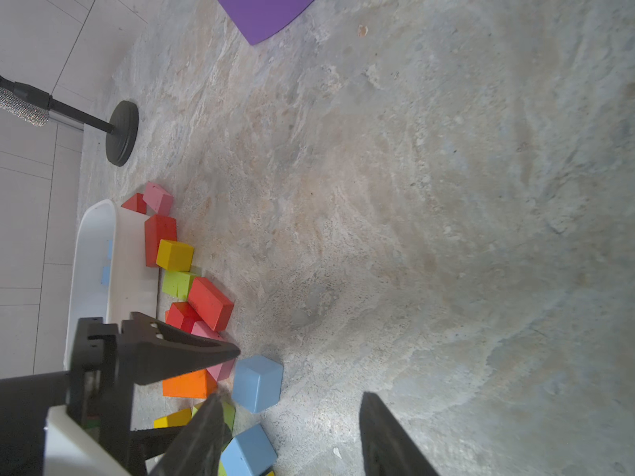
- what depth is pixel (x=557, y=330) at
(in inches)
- 5.6 in or so.
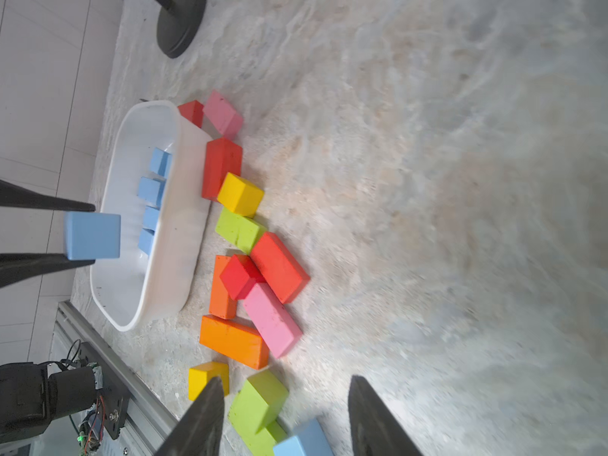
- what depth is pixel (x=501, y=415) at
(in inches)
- 5.9 in or so.
